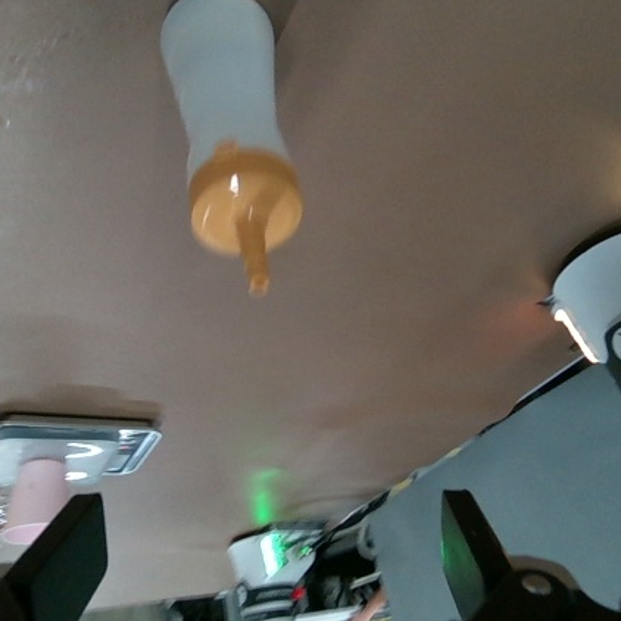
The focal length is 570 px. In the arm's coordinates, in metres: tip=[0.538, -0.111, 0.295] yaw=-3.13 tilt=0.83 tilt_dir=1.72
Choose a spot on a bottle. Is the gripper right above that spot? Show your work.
Bottle: pixel (222, 112)
Where the gripper would land: (212, 22)
Offset right in the image ≈ -0.001 m
Offset up in the image ≈ -0.009 m
Image right, in the arm's axes = (cos(yaw), sin(yaw)) = (cos(-3.13), sin(-3.13)) = (-1.000, -0.012)
Image up, in the arm's axes = (-sin(yaw), cos(yaw)) = (0.012, -1.000)
Move = offset right × image right + offset up × image up = -0.001 × (-1.000, -0.012) + (-0.009) × (0.012, -1.000) = (0.001, 0.009) m
Target = tip + move = (0.538, -0.111) + (0.001, 0.009) = (0.539, -0.102) m
Distance to move = √(0.001² + 0.009²) = 0.009 m
Lined up (within 0.02 m)? 0.009 < 0.02, so yes
